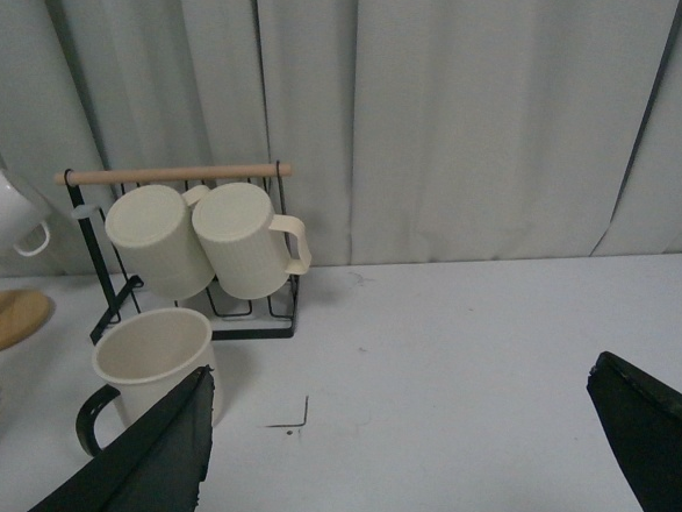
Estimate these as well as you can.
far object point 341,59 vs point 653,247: point 653,247
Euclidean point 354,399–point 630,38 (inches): 18.0
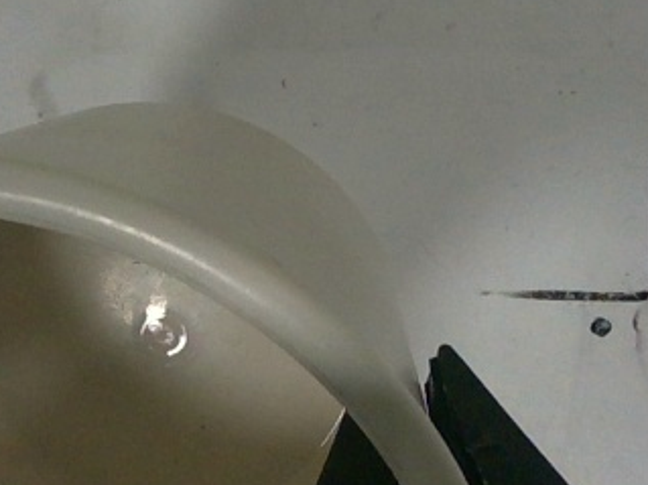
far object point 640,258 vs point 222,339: point 640,258
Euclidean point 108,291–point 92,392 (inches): 0.8
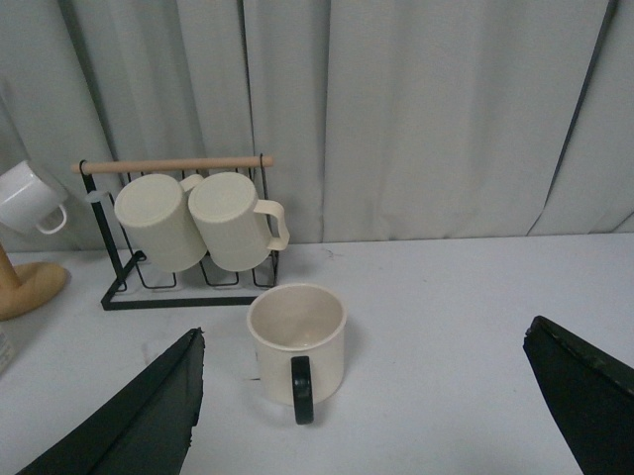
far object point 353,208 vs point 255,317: point 353,208
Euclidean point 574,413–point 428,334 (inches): 15.5
